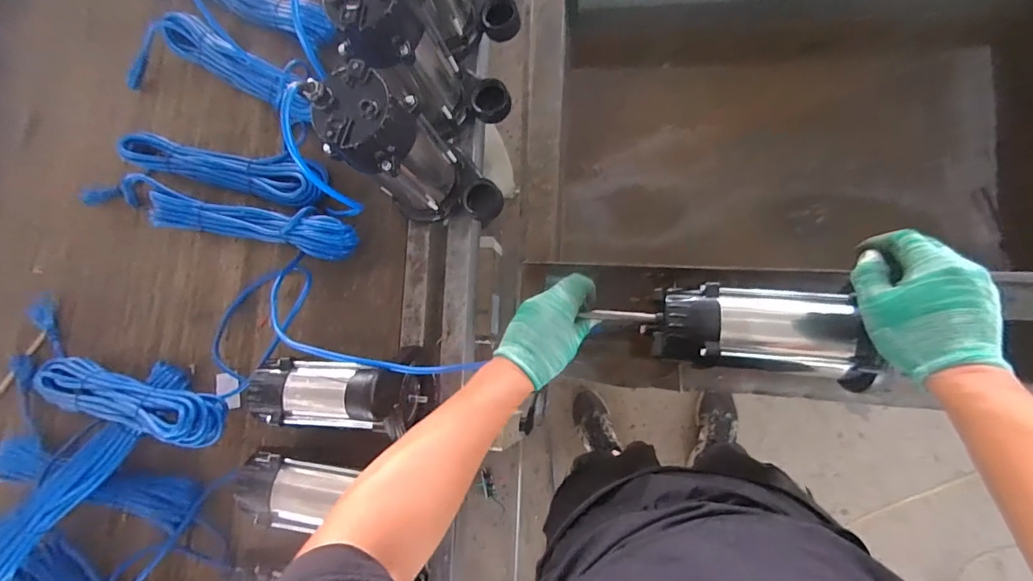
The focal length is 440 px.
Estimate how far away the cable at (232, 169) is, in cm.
70.0
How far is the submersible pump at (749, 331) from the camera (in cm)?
49.6
